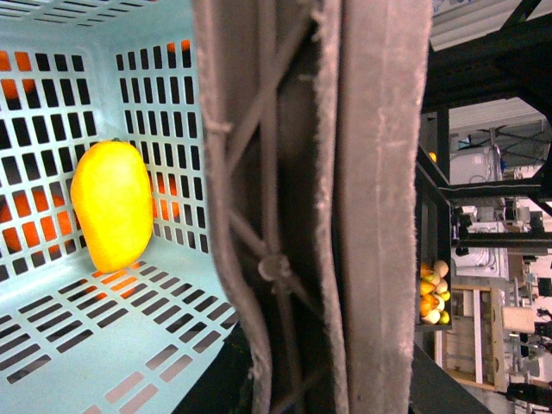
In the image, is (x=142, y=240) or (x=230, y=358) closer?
(x=230, y=358)

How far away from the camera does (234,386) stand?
0.243 ft

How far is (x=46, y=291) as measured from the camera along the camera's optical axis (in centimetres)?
30.1

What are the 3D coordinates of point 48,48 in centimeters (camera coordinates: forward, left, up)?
(26.7, 17.8, 12.8)

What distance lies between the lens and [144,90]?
0.964 ft

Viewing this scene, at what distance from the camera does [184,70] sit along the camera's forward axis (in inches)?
10.85

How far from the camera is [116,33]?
272 millimetres

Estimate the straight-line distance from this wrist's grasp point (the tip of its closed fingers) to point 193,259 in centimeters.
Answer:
22.7

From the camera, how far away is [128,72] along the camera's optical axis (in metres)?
0.293

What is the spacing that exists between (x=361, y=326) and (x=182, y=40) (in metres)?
0.273

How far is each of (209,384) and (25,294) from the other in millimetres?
295

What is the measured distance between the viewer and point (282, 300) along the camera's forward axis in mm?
79

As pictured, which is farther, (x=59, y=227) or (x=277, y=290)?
(x=59, y=227)

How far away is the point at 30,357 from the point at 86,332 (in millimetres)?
36

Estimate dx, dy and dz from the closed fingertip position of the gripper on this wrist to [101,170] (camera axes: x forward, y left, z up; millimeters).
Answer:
(177, 151, 55)

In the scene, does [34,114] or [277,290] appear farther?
[34,114]

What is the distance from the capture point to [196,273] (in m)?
0.297

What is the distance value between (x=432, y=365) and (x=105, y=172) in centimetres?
27.5

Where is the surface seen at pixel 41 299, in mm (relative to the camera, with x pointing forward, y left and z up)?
(293, 201, -76)

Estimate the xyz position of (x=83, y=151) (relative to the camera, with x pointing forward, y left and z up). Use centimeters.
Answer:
(29.8, 16.8, 5.3)

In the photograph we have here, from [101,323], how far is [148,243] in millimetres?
87

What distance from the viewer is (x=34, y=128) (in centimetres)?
27.3

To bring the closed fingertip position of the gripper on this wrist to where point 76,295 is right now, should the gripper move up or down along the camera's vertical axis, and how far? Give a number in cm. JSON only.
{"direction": "down", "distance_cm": 5.2}

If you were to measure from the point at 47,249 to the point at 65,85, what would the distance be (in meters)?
0.144

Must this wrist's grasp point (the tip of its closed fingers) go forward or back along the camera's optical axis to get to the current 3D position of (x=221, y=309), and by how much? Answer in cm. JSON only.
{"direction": "forward", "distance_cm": 16.8}
